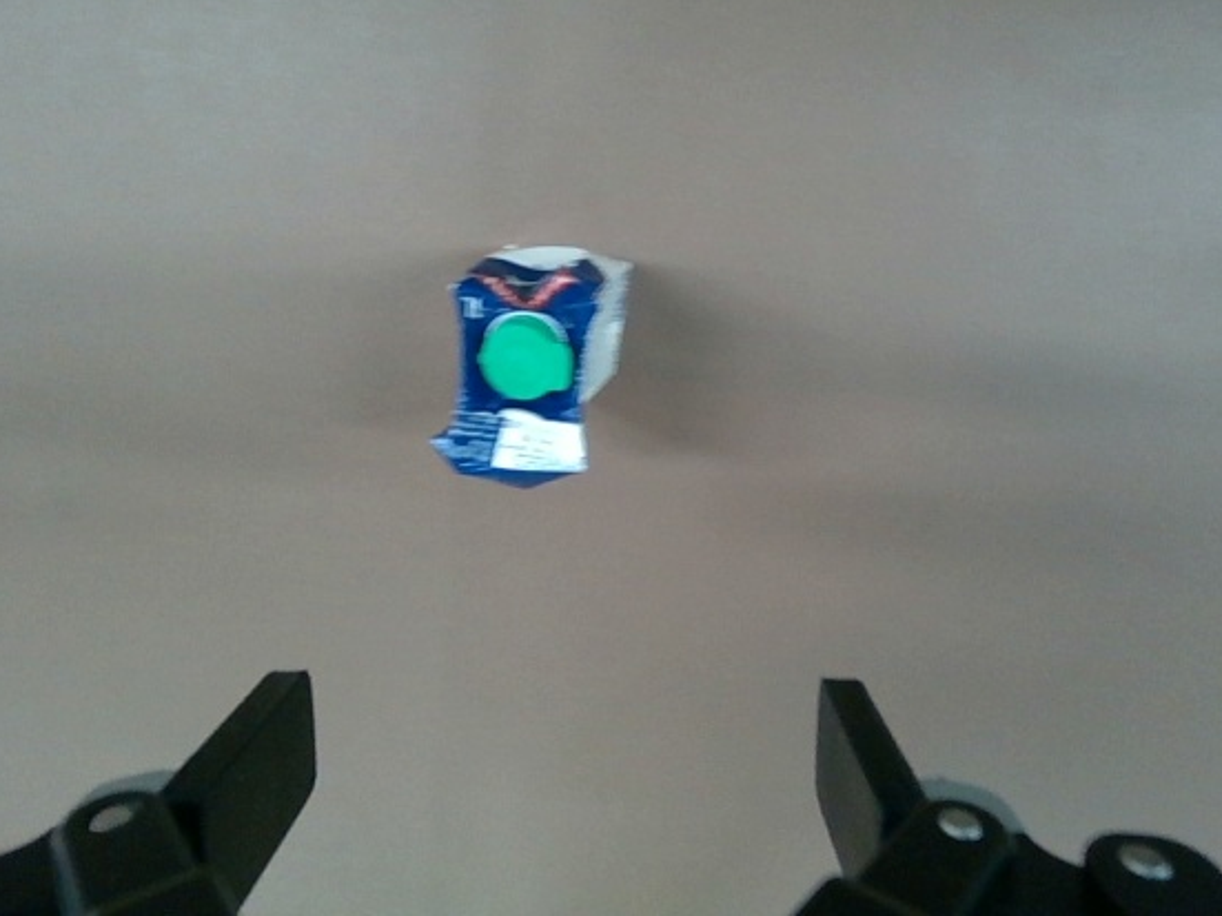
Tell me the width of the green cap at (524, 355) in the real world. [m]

0.036m.

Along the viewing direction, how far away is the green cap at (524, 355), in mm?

336mm.

